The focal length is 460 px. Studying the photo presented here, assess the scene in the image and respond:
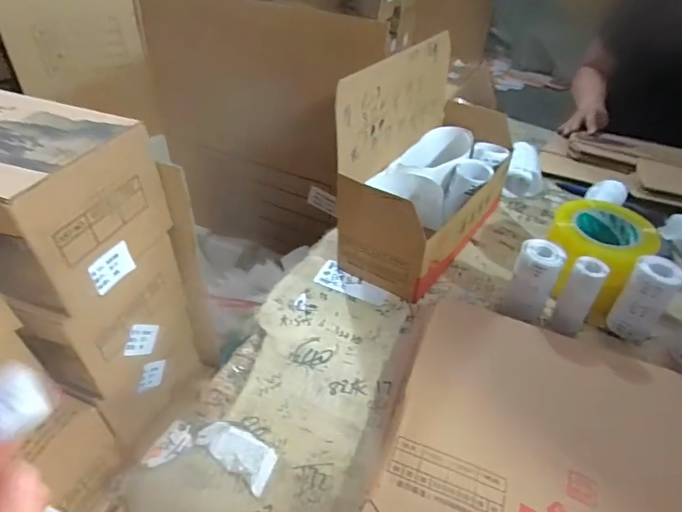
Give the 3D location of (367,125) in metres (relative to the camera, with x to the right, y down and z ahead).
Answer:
(0.034, -0.167, 0.587)

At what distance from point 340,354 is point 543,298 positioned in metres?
0.267

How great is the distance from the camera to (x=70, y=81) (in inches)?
96.67

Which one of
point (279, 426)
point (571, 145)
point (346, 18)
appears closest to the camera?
point (279, 426)

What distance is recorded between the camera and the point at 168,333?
505 millimetres

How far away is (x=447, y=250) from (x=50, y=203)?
1.526 feet

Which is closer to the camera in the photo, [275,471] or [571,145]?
[275,471]

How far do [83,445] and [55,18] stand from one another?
2593 millimetres

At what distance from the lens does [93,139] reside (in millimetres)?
353

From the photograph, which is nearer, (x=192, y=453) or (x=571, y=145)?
(x=192, y=453)

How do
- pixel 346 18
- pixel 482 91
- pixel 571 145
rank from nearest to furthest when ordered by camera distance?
1. pixel 571 145
2. pixel 346 18
3. pixel 482 91

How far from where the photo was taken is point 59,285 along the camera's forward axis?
343mm

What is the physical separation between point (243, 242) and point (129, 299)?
0.657 metres

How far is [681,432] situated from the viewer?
0.487 metres

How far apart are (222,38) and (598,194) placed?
0.931 metres

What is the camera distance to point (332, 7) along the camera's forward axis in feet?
3.978

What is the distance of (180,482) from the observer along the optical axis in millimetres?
424

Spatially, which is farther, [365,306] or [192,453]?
[365,306]

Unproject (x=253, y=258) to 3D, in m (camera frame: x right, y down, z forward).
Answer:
(-0.197, 0.006, 1.044)

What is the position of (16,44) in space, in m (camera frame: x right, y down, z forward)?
(-1.592, -1.034, 2.258)

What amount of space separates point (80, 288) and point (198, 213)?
0.973 m

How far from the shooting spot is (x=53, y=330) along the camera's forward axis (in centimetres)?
36.1

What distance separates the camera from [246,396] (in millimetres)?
495
